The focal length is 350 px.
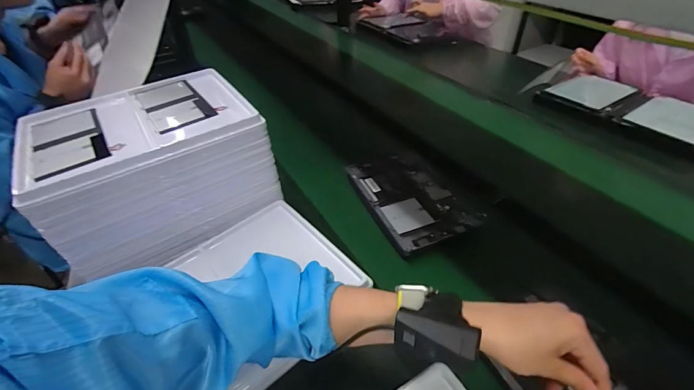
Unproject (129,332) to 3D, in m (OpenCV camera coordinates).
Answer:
(-0.158, 0.100, 0.254)

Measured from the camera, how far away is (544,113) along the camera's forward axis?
933 mm

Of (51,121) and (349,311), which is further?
(51,121)

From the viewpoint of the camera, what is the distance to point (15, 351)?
20.4 centimetres

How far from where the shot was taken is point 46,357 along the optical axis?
8.78 inches

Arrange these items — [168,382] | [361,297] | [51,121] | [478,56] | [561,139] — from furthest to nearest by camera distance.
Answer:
[478,56] → [561,139] → [51,121] → [361,297] → [168,382]

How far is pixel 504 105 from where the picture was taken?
3.225 ft

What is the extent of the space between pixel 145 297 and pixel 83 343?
6.4 cm

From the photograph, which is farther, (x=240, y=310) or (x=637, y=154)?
(x=637, y=154)

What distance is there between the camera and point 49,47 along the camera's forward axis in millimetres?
929

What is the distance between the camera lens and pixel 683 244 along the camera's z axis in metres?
0.57

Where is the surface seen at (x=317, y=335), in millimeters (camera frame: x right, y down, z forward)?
(-28, 136, 339)

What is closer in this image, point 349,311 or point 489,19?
point 349,311

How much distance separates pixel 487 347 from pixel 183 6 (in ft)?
6.39

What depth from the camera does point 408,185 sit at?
0.68m

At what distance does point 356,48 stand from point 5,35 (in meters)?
1.03

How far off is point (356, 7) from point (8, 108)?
55.97 inches

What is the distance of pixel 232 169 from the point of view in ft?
1.82

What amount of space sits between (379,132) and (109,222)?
2.000 ft

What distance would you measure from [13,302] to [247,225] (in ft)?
1.27

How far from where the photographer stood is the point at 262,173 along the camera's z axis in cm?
59.1

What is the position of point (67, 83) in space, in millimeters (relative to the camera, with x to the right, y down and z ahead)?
(-599, -239, 751)

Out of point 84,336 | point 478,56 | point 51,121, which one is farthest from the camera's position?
point 478,56
